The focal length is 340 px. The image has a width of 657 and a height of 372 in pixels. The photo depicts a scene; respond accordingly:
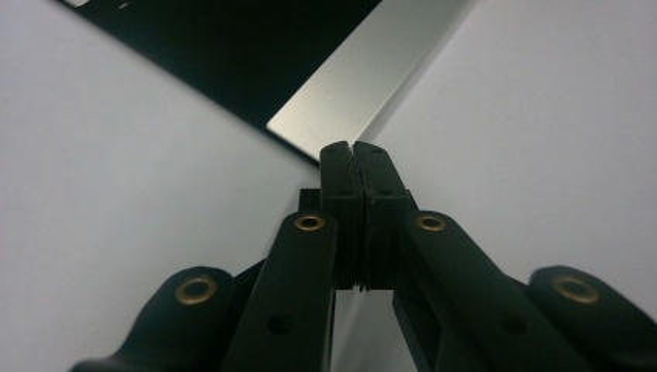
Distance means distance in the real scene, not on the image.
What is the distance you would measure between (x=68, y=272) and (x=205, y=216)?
0.142ft

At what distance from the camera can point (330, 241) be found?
0.226ft

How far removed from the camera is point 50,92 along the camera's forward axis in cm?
13.0

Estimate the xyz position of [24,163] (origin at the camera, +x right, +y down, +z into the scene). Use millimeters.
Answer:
(-107, -8, 117)

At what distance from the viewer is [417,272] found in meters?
0.066

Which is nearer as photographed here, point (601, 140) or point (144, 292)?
point (144, 292)

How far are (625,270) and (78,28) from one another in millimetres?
225

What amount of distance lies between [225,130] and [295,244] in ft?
0.233

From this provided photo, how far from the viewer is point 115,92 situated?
130mm

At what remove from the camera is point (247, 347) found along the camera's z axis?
4.7 centimetres

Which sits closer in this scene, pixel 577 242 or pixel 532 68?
pixel 577 242

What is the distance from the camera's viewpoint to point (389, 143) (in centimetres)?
12.2

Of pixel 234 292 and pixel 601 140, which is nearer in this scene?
pixel 234 292

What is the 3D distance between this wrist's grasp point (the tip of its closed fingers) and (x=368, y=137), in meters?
0.022

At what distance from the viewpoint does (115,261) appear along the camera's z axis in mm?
104

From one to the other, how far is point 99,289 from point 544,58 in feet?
0.605

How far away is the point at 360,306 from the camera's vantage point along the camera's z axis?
9.4cm

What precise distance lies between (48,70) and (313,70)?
10.7cm

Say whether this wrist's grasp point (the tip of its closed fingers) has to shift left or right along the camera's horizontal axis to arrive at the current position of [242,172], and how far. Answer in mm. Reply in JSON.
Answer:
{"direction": "left", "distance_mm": 35}

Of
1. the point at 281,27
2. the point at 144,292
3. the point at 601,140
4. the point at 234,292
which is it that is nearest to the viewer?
the point at 234,292

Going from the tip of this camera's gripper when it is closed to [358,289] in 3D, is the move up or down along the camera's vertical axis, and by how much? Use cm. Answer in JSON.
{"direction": "down", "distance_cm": 3.3}

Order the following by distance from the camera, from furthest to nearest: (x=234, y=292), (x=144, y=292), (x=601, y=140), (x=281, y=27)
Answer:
(x=281, y=27)
(x=601, y=140)
(x=144, y=292)
(x=234, y=292)

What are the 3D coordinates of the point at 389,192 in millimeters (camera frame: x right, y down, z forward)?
(15, 2, 81)

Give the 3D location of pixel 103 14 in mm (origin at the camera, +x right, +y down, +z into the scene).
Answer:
(-100, -76, 147)

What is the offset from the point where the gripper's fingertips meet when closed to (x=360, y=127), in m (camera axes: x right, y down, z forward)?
(0.007, -0.017, 0.017)

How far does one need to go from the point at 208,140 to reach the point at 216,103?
0.054ft

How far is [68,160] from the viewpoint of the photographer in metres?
0.118
